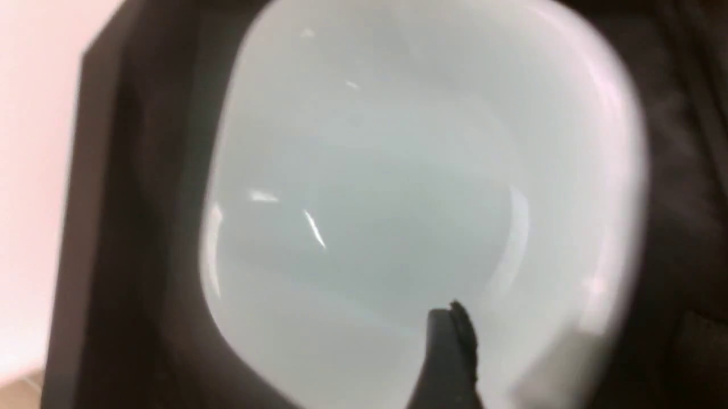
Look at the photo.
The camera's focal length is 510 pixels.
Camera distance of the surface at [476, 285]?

164 millimeters

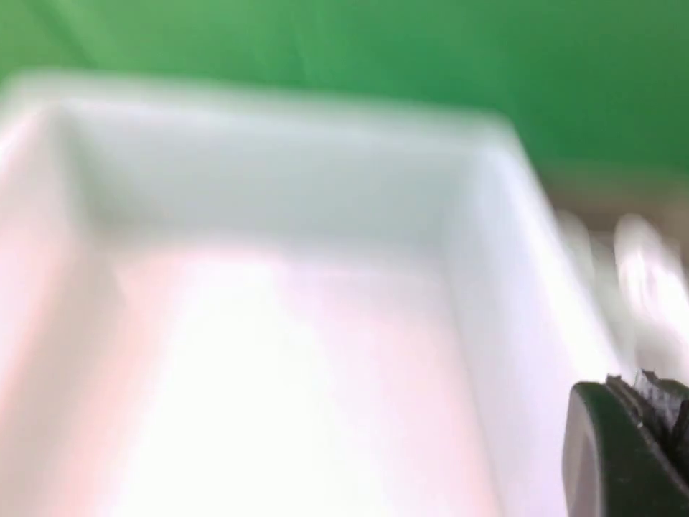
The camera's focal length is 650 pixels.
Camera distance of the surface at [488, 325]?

463 millimeters

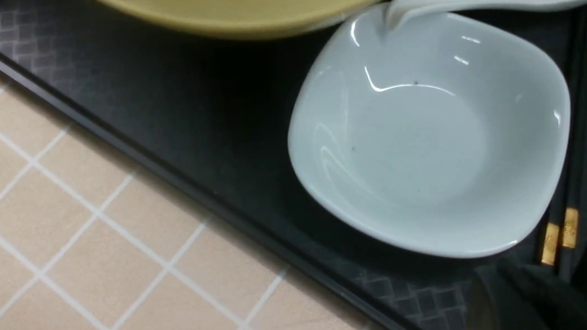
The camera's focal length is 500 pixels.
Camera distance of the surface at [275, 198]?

255 millimeters

